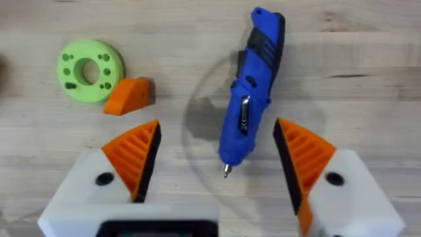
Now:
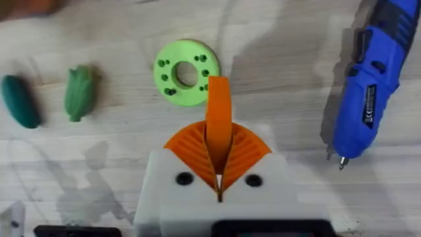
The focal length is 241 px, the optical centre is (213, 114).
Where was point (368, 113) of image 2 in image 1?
[243, 121]
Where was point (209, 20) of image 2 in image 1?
[118, 25]
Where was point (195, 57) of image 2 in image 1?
[99, 55]
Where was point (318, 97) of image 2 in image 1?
[210, 108]
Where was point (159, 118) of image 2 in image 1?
[60, 114]
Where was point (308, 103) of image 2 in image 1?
[203, 113]
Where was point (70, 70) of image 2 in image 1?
out of view
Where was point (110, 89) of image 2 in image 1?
[12, 79]
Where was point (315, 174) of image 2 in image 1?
[207, 185]
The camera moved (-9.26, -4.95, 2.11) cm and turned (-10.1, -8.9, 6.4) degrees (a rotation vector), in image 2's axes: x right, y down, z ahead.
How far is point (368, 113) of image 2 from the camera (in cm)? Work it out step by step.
Same point in image 1: (243, 121)
Lens distortion: small
Corrected for the turn = (243, 121) rotated by (10.1, 8.9, -6.4) degrees = (281, 72)
Shift in x = 281 - 368 = -87 px
Pixels from centre = 281 - 213 = 68 px
Depth = (focal length · move right - pixels from centre · move ahead) / shift = (241 · (-9.26) - 68 · 2.11) / (-87) = (-2231.66 - 143.48) / (-87) = -2375.14 / (-87) = 27.3 cm
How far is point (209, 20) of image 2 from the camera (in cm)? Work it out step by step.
Same point in image 1: (118, 25)
Lens distortion: small
Corrected for the turn = (118, 25) rotated by (10.1, 8.9, -6.4) degrees = (142, -11)
Shift in x = 142 - 209 = -67 px
Pixels from centre = 142 - 213 = -71 px
Depth = (focal length · move right - pixels from centre · move ahead) / shift = (241 · (-9.26) - (-71) · 2.11) / (-67) = (-2231.66 - (-149.81)) / (-67) = -2081.85 / (-67) = 31.1 cm
